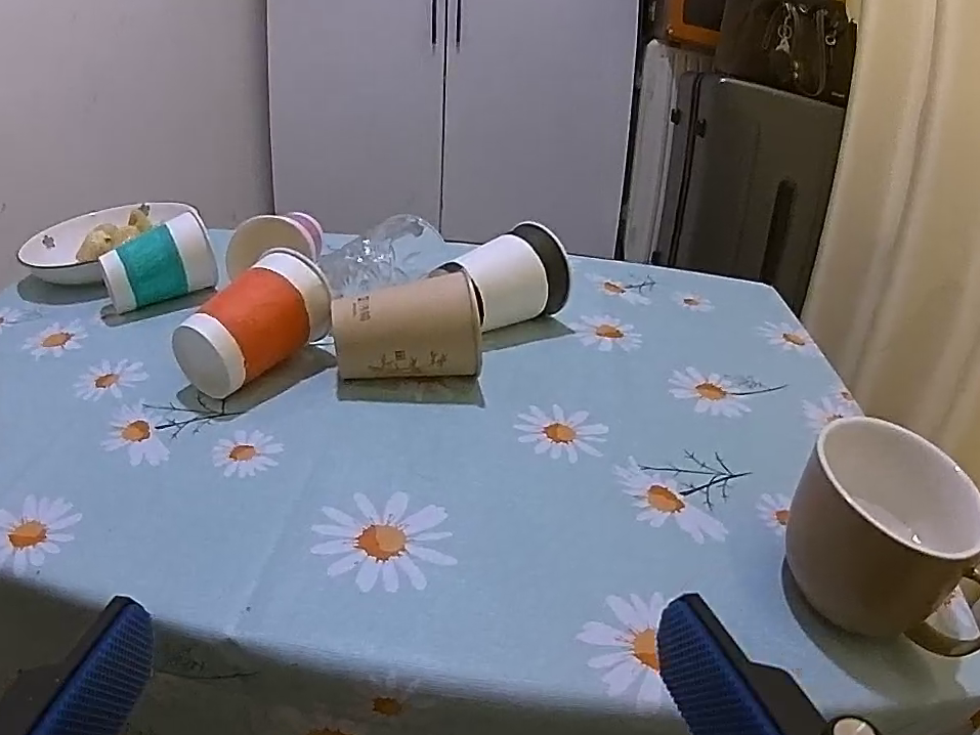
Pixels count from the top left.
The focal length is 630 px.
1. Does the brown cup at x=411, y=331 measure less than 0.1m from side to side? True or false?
true
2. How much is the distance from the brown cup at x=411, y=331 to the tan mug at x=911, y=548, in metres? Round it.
0.29m
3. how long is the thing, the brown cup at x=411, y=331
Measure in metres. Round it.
0.09m, roughly.
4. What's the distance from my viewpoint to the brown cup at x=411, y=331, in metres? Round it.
About 0.37m.
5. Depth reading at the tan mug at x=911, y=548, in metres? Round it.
Its depth is about 0.18m.
